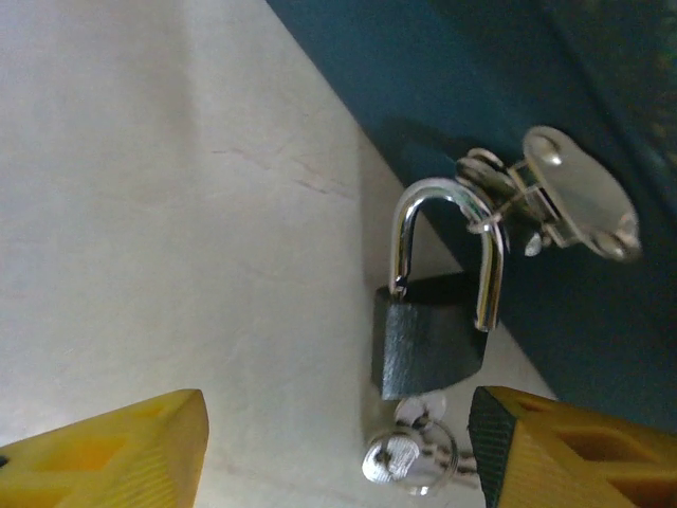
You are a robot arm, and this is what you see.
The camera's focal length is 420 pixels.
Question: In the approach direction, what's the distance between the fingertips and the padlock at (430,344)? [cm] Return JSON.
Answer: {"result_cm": 1.4}

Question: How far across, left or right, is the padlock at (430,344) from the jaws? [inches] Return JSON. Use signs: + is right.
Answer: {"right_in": 0.9}

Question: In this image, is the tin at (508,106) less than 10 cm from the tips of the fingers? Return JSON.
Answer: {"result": true}

